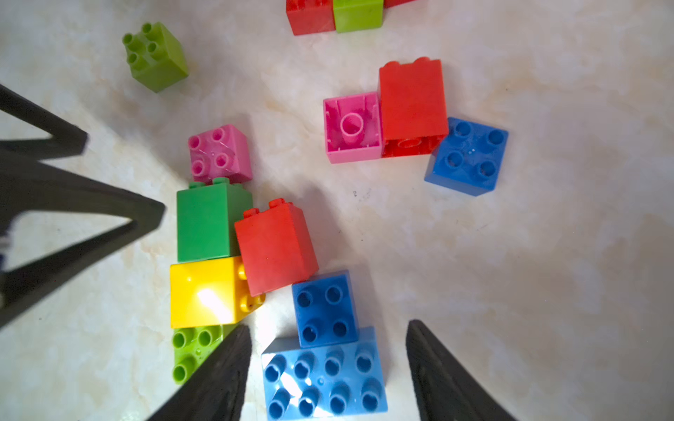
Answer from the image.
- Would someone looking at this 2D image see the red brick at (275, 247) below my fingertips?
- No.
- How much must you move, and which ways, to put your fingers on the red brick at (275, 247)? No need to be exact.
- It needs 3 cm left, 1 cm up and 4 cm forward.
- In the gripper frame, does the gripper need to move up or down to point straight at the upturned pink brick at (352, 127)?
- For pointing at the upturned pink brick at (352, 127), the required vertical shift in the tool frame is up.
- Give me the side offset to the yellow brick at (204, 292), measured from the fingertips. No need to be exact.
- Probably 7 cm left.
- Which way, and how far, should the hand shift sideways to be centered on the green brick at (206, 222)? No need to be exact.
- 7 cm left.
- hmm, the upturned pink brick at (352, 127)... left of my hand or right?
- Hmm, right.
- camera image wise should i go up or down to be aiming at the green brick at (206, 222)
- That's a move up.
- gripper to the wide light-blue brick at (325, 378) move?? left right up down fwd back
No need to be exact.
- It's 0 cm left, 5 cm down and 1 cm forward.
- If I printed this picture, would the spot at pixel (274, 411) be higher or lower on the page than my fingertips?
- The spot at pixel (274, 411) is lower in the picture.
